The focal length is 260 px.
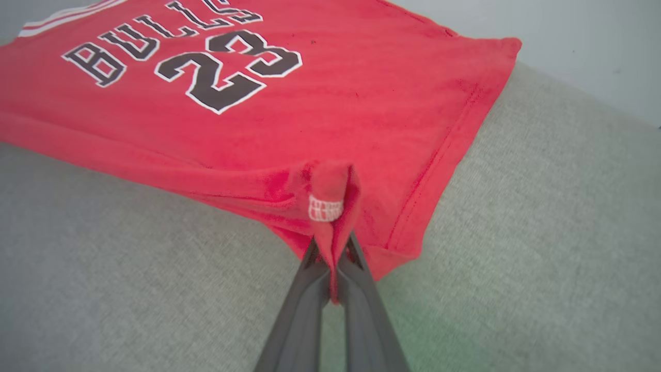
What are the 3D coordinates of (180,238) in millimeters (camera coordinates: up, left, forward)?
(-33, 90, 152)

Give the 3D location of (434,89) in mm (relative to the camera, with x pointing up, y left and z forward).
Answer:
(71, -78, 192)

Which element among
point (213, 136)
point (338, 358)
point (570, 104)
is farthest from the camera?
point (570, 104)

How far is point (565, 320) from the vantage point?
0.430ft

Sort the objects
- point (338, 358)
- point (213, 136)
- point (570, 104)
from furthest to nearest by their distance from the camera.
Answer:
point (570, 104) > point (213, 136) > point (338, 358)

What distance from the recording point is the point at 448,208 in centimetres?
15.8

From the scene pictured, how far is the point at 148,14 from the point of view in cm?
23.5

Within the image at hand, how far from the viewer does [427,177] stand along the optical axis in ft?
0.53

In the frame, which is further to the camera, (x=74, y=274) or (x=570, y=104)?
(x=570, y=104)

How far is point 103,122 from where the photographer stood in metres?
0.17

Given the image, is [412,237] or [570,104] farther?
[570,104]

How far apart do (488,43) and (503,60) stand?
0.077 ft

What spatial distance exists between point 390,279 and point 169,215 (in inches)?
5.46

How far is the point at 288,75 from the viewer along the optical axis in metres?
0.19

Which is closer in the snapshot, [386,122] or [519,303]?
[519,303]

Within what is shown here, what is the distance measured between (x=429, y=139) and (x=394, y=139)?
2.4cm

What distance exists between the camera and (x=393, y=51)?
21.1cm

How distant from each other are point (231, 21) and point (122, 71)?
0.329 ft

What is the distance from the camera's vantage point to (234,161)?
0.15 meters

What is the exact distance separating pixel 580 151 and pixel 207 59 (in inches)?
11.66

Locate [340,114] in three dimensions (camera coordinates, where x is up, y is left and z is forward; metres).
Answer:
(0.048, -0.007, 0.176)

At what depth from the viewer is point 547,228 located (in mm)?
155

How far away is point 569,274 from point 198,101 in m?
0.26
